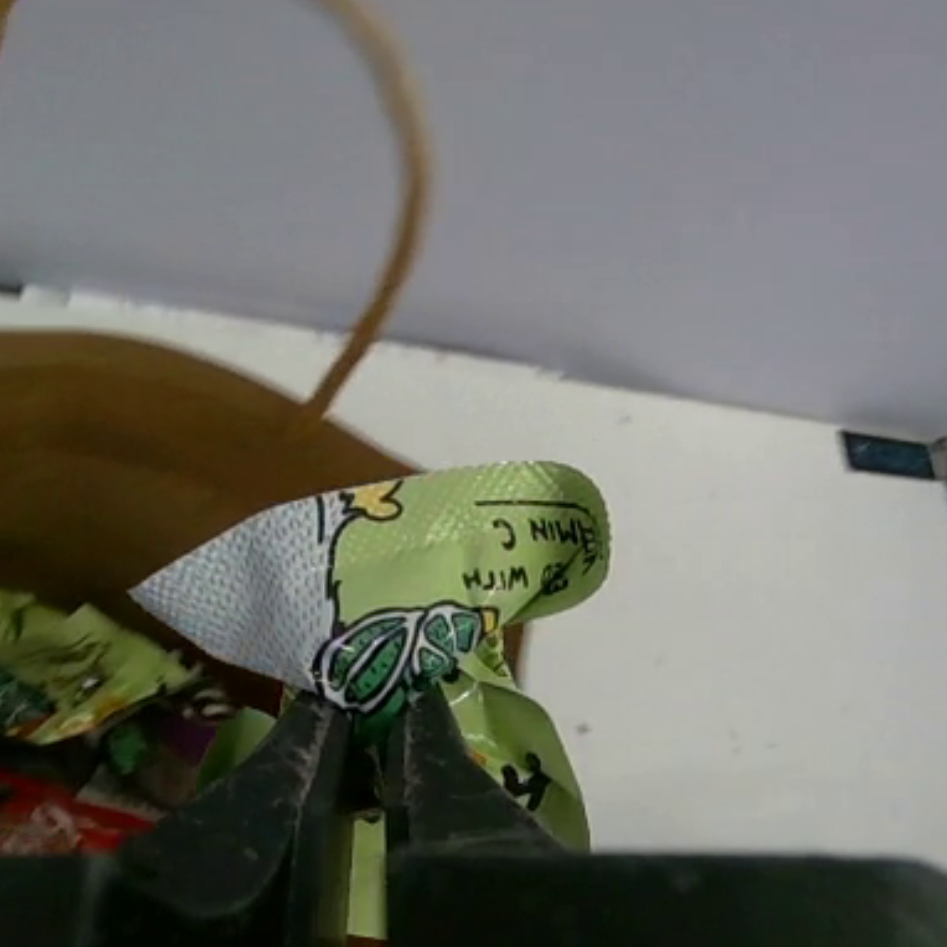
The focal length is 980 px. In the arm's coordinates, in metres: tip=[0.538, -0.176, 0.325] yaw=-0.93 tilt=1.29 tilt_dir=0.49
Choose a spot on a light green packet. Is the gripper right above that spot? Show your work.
Light green packet: at (370, 593)
Going straight down, the gripper lands at: (380, 699)
Offset right in the image ≈ -0.011 m
Offset up in the image ≈ 0.008 m
Image right, in the arm's axes = (cos(yaw), sin(yaw)) = (cos(-0.93), sin(-0.93)) = (0.598, -0.802)
Image up, in the arm's axes = (-sin(yaw), cos(yaw)) = (0.802, 0.598)
Move = offset right × image right + offset up × image up = -0.011 × (0.598, -0.802) + 0.008 × (0.802, 0.598) = (0.000, 0.014) m
Goal = tip + move = (0.538, -0.176) + (0.000, 0.014) = (0.538, -0.162) m
Length of the move = √(0.000² + 0.014²) = 0.014 m
Lined up (within 0.02 m)? 0.014 < 0.02, so yes
